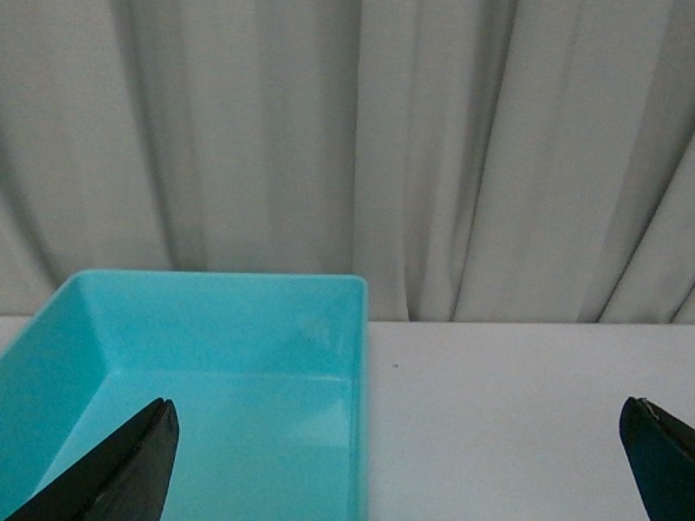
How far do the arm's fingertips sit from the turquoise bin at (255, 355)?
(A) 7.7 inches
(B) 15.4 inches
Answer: B
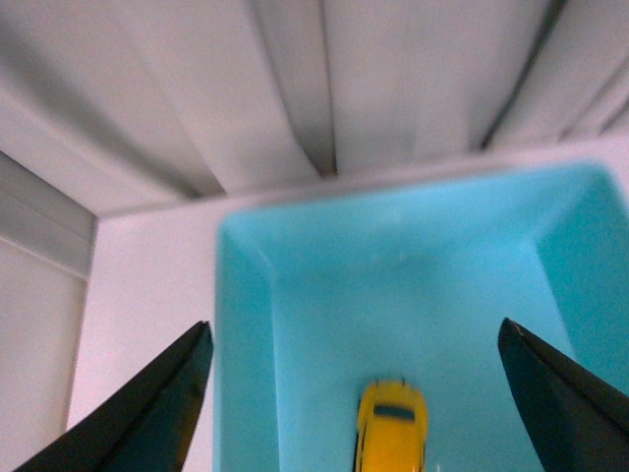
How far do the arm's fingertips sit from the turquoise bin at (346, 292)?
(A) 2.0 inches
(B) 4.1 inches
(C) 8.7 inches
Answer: C
